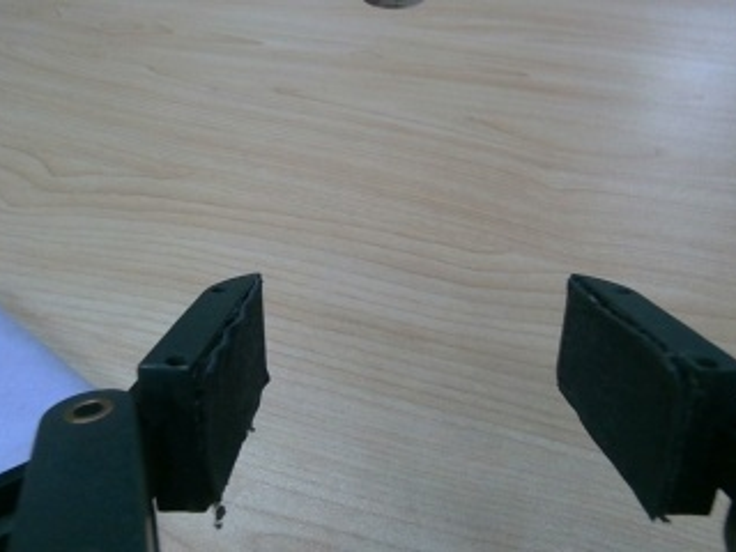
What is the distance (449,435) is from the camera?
0.504 ft

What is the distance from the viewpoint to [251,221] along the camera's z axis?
8.66 inches

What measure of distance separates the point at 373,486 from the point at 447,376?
43 mm

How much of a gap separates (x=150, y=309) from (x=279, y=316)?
50 millimetres

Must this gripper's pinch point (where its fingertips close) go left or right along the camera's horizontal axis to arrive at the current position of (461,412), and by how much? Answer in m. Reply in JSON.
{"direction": "right", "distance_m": 0.020}

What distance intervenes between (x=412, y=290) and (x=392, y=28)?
23.5 cm

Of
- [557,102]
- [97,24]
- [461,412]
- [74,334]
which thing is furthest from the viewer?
[97,24]

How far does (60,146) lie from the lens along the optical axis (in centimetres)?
26.3

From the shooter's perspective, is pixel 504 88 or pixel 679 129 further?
pixel 504 88

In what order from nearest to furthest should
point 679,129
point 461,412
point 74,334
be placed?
point 461,412, point 74,334, point 679,129

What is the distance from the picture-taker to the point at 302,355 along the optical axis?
0.572 feet

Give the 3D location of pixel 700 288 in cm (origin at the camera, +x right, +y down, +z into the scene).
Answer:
(12.6, 0.5, 18.8)

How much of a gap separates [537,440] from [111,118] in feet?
0.89

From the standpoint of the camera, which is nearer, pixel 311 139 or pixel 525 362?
pixel 525 362

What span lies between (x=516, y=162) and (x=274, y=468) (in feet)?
0.58

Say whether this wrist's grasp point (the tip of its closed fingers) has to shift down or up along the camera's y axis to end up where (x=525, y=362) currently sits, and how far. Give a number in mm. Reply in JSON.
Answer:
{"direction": "down", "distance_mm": 23}

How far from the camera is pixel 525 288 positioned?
19.1 centimetres

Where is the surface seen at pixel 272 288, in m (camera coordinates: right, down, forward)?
(-0.037, 0.005, 0.195)

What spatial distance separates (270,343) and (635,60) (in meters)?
0.29

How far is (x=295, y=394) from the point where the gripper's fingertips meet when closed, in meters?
0.07

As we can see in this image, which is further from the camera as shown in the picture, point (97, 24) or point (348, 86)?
point (97, 24)

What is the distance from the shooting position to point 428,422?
157 mm

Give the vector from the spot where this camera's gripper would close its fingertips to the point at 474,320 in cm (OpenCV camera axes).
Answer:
(3.0, 1.0, 7.0)

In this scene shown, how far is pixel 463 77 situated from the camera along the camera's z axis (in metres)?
0.30

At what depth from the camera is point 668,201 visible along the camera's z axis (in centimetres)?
22.1

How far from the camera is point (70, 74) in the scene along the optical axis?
1.034 ft

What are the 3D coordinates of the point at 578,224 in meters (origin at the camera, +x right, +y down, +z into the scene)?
(0.090, -0.022, 0.213)
